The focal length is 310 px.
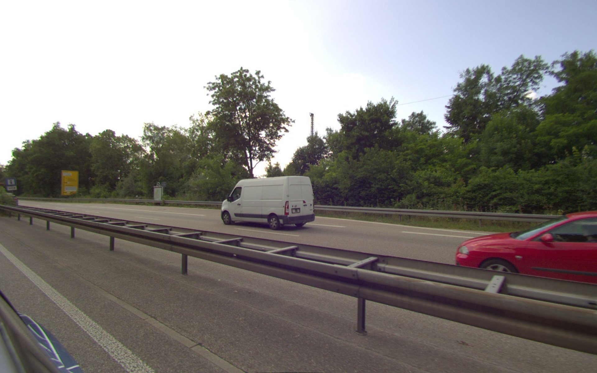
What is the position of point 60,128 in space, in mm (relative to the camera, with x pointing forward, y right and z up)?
(73184, -55162, 13002)

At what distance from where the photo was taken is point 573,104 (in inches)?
1049

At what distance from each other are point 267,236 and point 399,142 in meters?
25.0

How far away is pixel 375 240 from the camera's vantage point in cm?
1147

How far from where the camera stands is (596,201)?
12.5 m

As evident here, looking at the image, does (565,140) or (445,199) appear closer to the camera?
(445,199)

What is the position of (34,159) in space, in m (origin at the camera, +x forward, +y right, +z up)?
(65.77, -55.11, 5.25)

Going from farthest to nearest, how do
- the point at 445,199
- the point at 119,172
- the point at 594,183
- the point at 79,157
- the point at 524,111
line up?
the point at 119,172, the point at 79,157, the point at 524,111, the point at 445,199, the point at 594,183

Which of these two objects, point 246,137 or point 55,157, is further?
point 55,157

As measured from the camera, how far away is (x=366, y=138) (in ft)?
107

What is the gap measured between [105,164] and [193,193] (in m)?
39.2

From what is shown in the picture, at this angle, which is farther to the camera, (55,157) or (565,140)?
(55,157)

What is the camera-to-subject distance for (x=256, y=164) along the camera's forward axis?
30075 mm

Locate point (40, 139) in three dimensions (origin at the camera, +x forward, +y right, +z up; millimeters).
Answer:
(68878, -56307, 9904)

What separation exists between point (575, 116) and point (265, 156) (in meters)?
26.0

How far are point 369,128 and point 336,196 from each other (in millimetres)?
21268

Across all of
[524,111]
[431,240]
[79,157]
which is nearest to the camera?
[431,240]

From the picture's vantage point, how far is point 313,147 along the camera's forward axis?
2018 inches

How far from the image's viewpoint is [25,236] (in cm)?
1163

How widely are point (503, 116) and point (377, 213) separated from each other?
22.3m

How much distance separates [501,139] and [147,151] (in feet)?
149

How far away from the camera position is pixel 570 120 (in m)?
24.6

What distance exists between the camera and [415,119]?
40726mm
